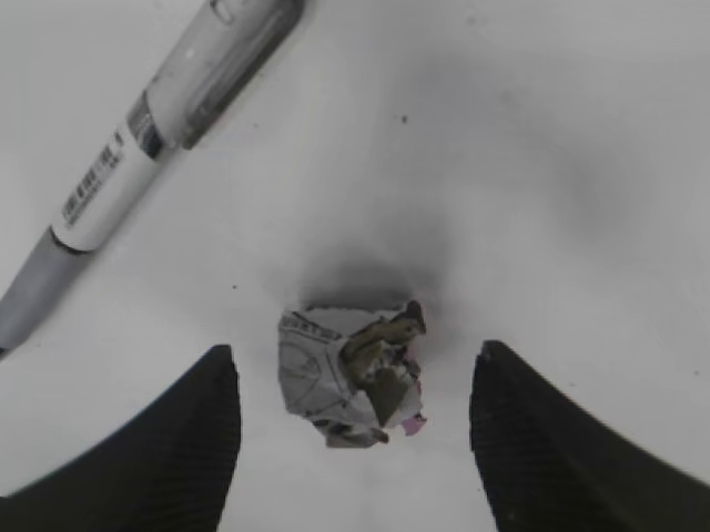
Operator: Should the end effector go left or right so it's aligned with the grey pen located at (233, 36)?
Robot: Left, judging by the image.
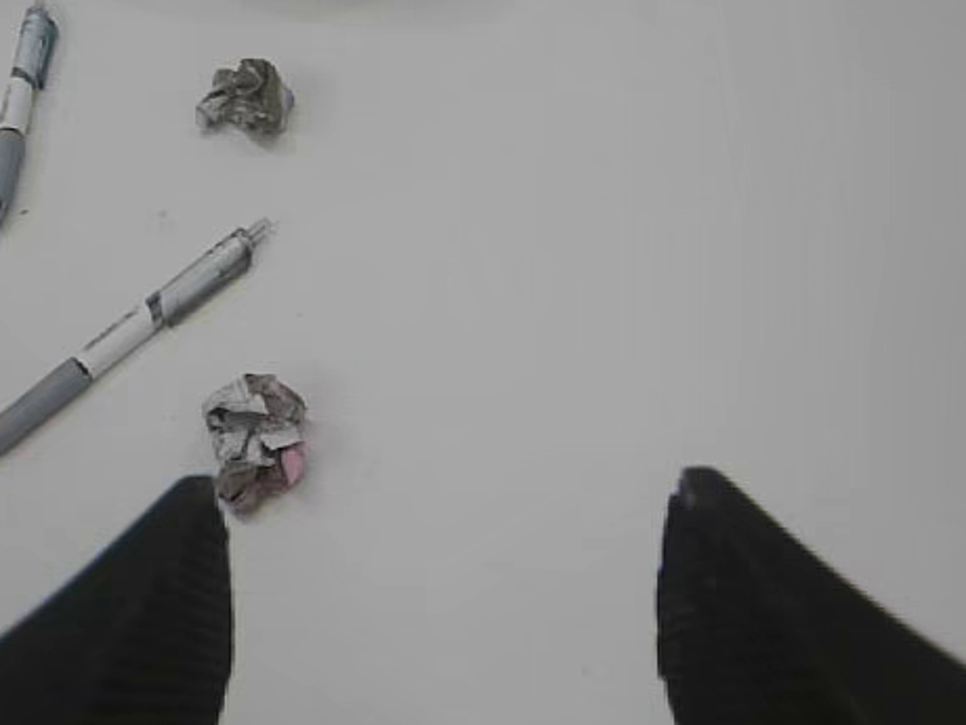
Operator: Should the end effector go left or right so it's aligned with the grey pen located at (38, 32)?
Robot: Left, judging by the image.
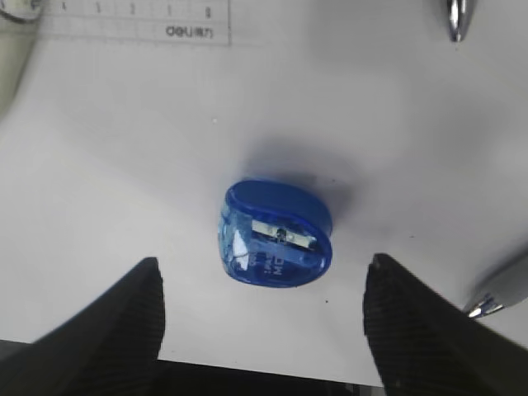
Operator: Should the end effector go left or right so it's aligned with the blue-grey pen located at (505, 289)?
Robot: Right, judging by the image.
